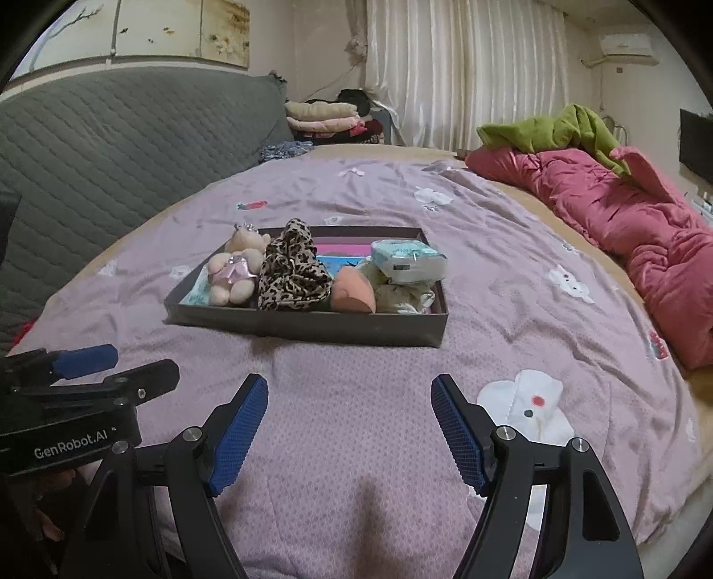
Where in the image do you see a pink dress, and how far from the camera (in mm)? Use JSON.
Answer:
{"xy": [234, 271], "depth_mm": 260}

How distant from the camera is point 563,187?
0.615m

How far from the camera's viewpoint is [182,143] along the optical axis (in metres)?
0.729

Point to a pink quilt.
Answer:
(624, 214)

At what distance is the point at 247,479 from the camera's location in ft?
0.493

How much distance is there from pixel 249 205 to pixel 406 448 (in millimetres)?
625

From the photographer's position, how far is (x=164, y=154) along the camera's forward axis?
66.0cm

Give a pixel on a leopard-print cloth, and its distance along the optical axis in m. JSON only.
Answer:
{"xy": [291, 273], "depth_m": 0.246}

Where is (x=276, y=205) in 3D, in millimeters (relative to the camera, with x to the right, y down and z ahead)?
(-174, -231, 590)

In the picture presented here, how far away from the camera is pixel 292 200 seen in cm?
61.1

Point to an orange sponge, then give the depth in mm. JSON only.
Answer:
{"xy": [352, 291], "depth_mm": 233}

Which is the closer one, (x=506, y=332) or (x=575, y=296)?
(x=506, y=332)

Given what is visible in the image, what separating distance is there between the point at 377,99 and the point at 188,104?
2161mm

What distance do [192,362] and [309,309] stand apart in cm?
13.3

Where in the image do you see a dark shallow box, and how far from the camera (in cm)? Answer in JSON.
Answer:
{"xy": [307, 326], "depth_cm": 24.8}

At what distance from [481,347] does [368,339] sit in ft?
0.362

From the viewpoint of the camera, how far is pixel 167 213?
631 millimetres

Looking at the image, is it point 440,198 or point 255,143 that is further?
point 255,143

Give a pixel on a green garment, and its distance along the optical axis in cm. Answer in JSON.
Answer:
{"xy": [553, 129], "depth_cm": 67.5}

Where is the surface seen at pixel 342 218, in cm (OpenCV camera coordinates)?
(-1.9, -16.6, 51.0)

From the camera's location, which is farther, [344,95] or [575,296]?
[344,95]

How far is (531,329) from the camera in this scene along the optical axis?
10.31 inches

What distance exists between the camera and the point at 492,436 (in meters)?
0.070
